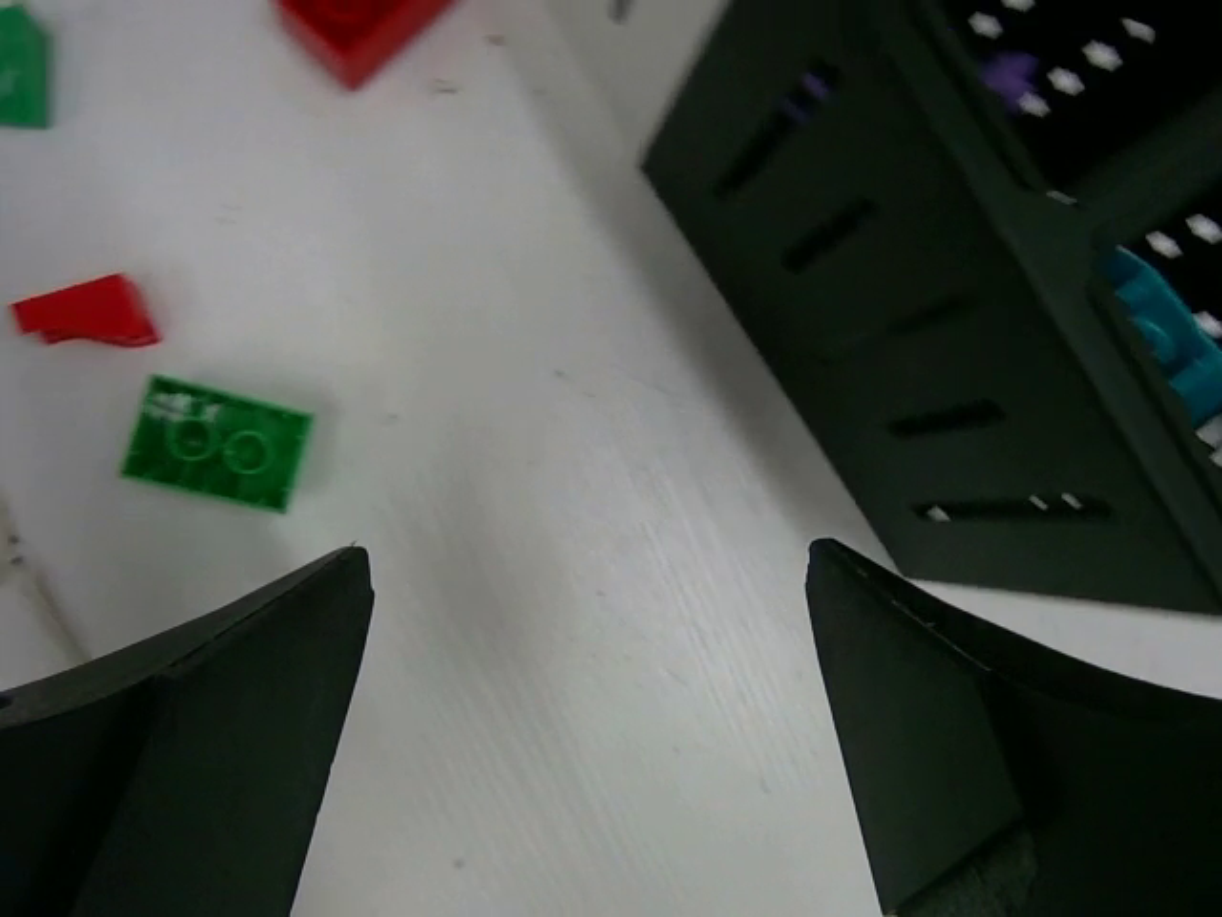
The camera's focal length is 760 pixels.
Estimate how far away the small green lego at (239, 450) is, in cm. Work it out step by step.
Physical span ≈ 4.7 cm
Opposite edges: (135, 424), (298, 465)
Apparent span = √((298 - 135)² + (465 - 424)²) = 168 px
Depth = focal length × physical span / apparent span = 760 × 4.7 / 168 = 21.3 cm
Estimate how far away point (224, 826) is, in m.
0.094
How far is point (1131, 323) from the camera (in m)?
0.163
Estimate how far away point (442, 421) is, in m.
0.257
